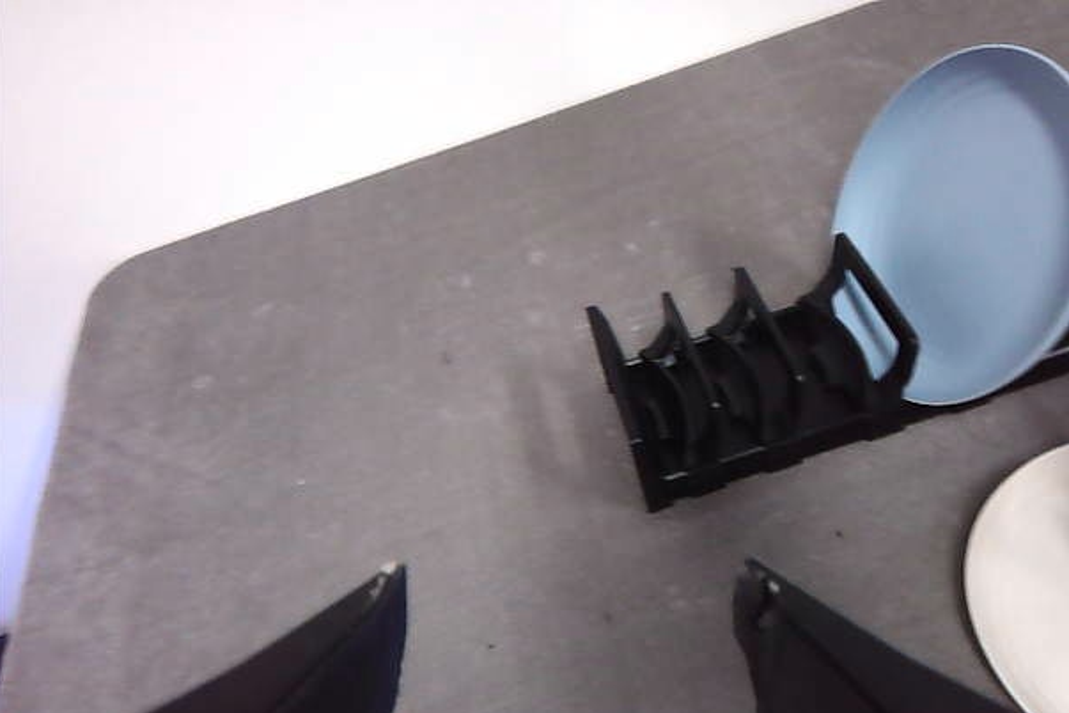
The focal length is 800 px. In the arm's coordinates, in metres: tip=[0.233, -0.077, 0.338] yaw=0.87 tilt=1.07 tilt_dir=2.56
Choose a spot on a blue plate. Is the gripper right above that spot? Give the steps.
Blue plate: pixel (975, 204)
Going straight down, the gripper lands: below the picture
Offset right in the picture ≈ 0.197 m
Offset up in the picture ≈ 0.340 m
Picture right, in the arm's axes = (cos(yaw), sin(yaw)) = (cos(0.87), sin(0.87)) = (0.645, 0.764)
Picture up, in the arm's axes = (-sin(yaw), cos(yaw)) = (-0.764, 0.645)
Move = offset right · picture right + offset up · picture up = 0.197 · (0.645, 0.764) + 0.340 · (-0.764, 0.645) = (-0.133, 0.370) m
Target = tip + move = (0.233, -0.077) + (-0.133, 0.370) = (0.100, 0.293) m
Distance to move = √((-0.133)² + 0.370²) = 0.393 m
Lined up (within 0.02 m)? 0.393 ≥ 0.02, so no
